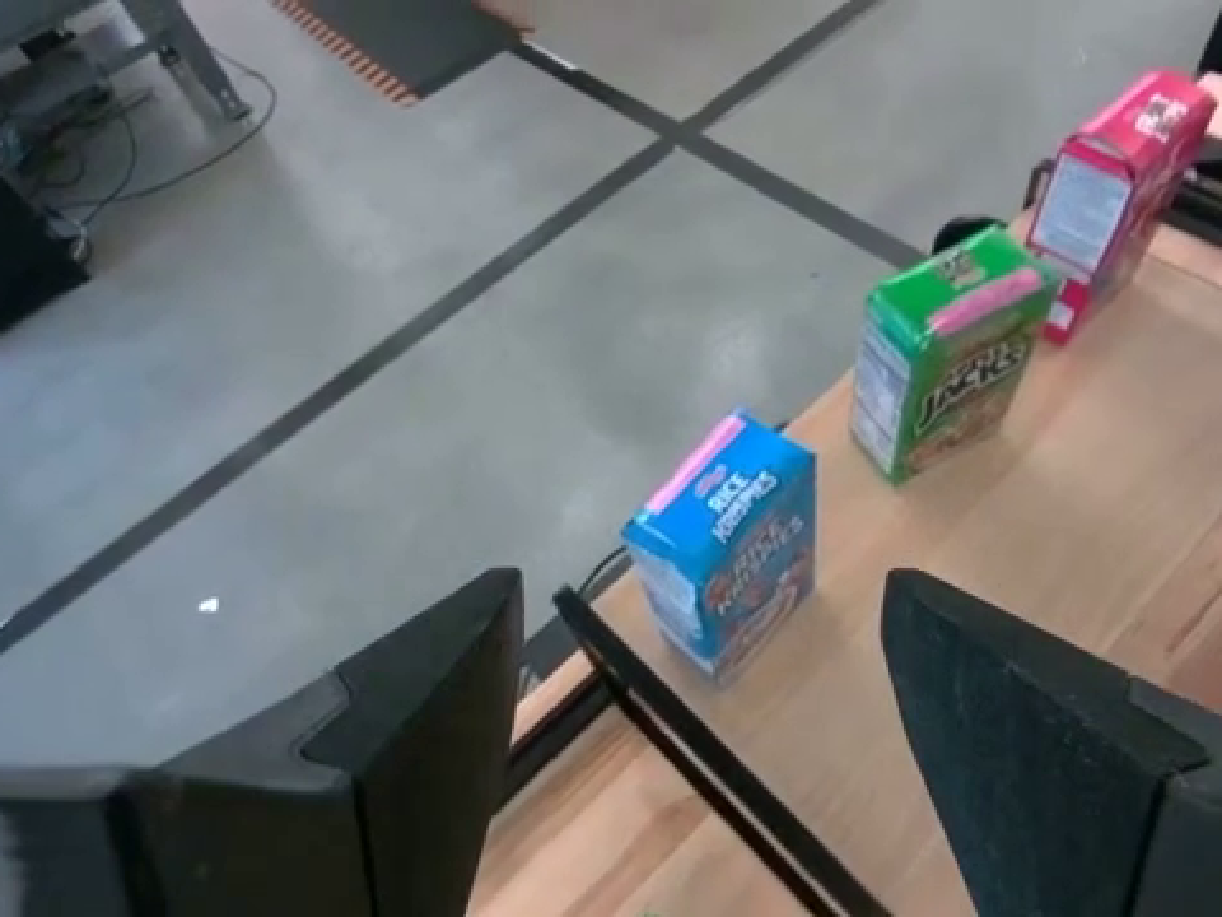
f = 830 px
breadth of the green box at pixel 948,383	4.4 inches
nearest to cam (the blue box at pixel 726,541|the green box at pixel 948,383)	the blue box
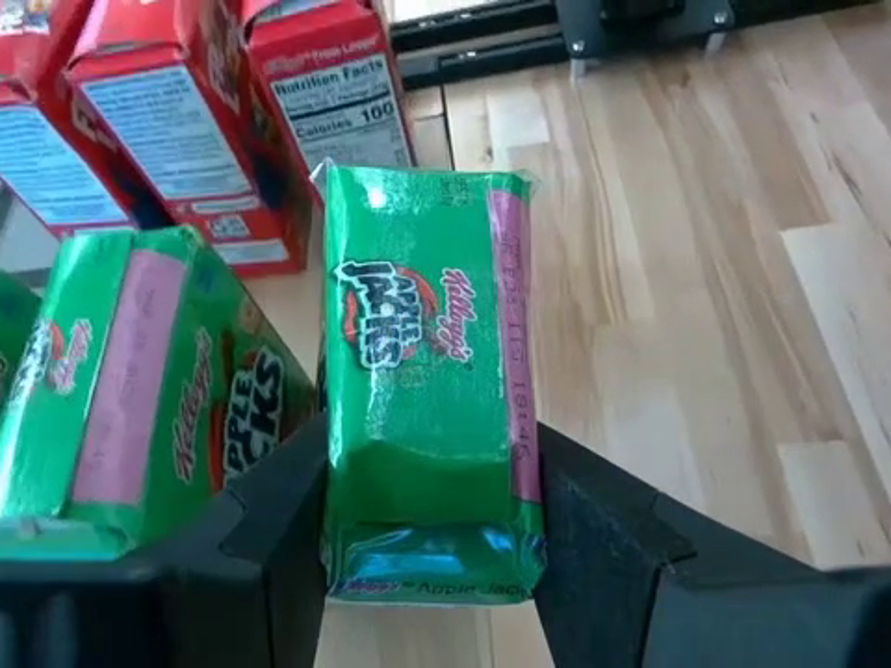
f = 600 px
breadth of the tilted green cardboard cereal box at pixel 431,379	1.2 inches
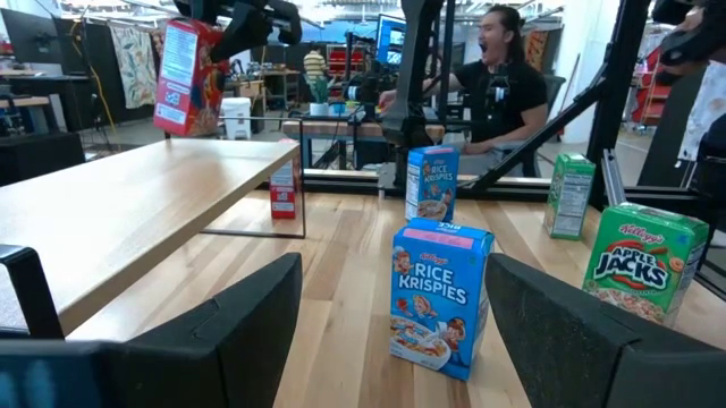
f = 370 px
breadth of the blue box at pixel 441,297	2.8 inches
